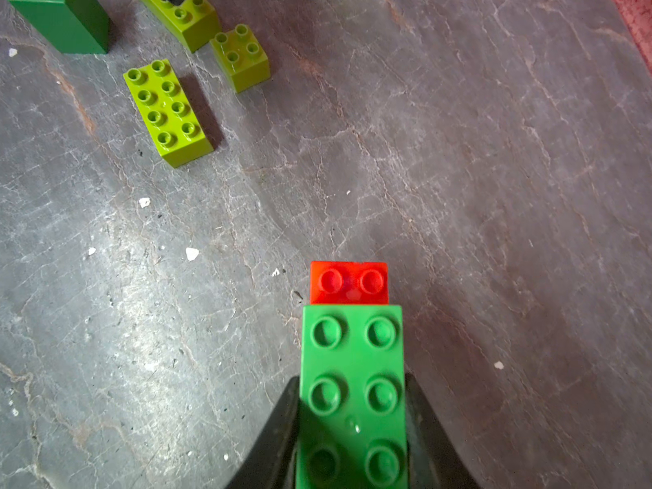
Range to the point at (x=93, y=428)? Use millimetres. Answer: 182 millimeters.
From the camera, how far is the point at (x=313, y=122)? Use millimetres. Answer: 224 millimeters.
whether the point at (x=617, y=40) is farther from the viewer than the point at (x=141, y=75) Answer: Yes.
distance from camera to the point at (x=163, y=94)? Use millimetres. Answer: 198 millimeters.
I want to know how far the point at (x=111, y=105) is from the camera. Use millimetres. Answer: 215 millimeters.
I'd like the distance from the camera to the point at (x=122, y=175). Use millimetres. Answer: 207 millimeters.
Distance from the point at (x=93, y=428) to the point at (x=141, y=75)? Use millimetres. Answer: 214 millimeters.
